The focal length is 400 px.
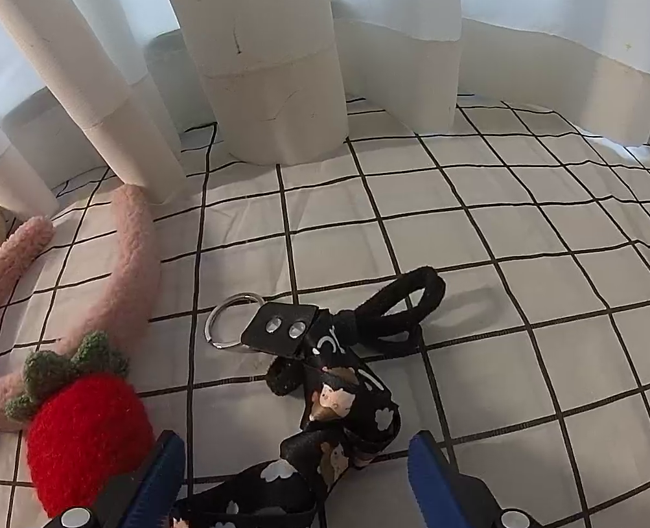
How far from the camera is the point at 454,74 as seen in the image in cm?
22.6

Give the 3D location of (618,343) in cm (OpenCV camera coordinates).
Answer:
(13.0, 2.7, 14.0)

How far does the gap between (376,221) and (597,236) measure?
0.125m

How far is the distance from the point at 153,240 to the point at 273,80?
107 mm

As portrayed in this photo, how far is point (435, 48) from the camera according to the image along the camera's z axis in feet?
0.689

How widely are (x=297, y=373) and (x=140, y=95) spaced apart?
0.198 m

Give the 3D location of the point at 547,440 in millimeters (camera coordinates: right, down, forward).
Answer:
(82, 58, 118)

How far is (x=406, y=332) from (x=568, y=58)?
0.269 m

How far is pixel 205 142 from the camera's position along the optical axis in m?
0.288

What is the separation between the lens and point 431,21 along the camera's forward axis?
199 millimetres

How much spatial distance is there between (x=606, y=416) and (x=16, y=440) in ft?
0.857

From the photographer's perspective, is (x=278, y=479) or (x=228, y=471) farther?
(x=228, y=471)

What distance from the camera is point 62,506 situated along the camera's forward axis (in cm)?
8.7

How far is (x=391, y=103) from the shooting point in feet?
0.891

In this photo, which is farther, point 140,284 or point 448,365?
point 140,284

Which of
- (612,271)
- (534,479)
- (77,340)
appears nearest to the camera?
(534,479)

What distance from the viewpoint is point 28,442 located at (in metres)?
0.106

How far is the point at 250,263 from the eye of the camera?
19.2 centimetres

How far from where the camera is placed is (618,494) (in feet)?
0.321

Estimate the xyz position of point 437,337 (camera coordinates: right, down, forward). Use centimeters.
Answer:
(4.5, 2.8, 15.2)

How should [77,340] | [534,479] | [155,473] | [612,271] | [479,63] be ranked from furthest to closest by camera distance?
[479,63]
[612,271]
[77,340]
[534,479]
[155,473]

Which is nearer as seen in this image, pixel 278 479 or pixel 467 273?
pixel 278 479

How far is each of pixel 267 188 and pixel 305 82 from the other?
2.65 inches
